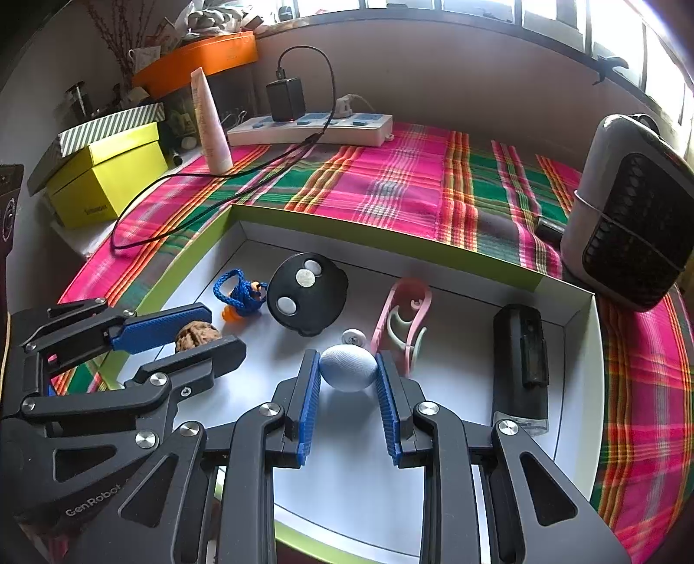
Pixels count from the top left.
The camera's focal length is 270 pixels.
The real-world distance between the surface at (237, 135) and the surface at (321, 305) is approximately 37 cm.
The camera's distance to the surface at (132, 346) comes out to 10 cm.
The vector from the surface at (300, 447) to the surface at (497, 109) has a length of 51 cm.
Measured point to point, the surface at (132, 346) and the surface at (342, 81) are 52 cm apart.
From the lens, the surface at (528, 162) is about 27 cm away.
The range from the camera to the surface at (321, 305) is 14 cm.
Of the two, the surface at (300, 447) and the surface at (237, 135), the one nearest the camera is the surface at (300, 447).
